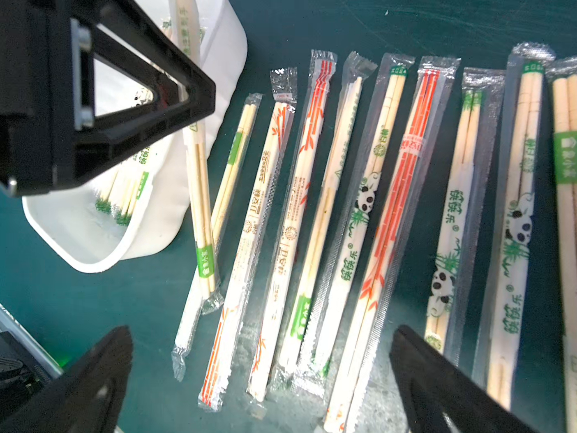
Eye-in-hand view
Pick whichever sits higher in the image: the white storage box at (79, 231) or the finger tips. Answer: The white storage box at (79, 231).
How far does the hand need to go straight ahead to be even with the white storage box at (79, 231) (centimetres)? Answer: 15.5 centimetres.
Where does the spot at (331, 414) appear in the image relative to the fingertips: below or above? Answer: Below.
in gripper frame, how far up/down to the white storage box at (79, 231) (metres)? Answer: Down: 0.060 metres.
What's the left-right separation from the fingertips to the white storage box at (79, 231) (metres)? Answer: Left: 0.168 metres.
